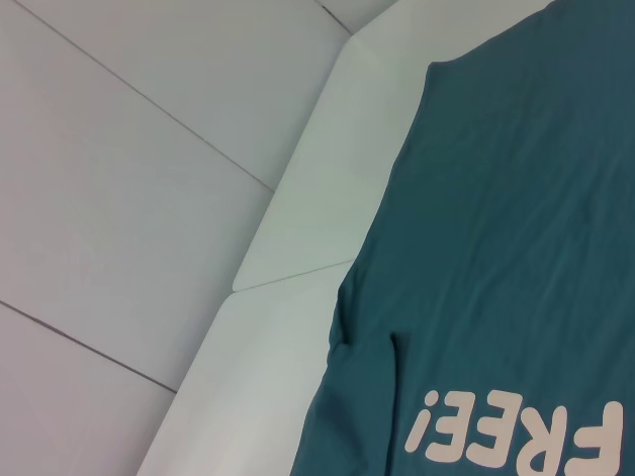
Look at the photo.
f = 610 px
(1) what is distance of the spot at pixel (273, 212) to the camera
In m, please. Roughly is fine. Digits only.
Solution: 1.04
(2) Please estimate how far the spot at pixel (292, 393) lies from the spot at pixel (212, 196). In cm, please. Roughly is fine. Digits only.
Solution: 49
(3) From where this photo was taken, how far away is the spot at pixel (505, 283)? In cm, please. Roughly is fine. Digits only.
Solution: 49
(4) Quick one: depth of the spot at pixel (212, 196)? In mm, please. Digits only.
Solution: 1057
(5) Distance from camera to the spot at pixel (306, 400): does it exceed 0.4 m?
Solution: Yes
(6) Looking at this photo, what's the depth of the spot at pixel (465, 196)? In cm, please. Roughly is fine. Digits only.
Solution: 61
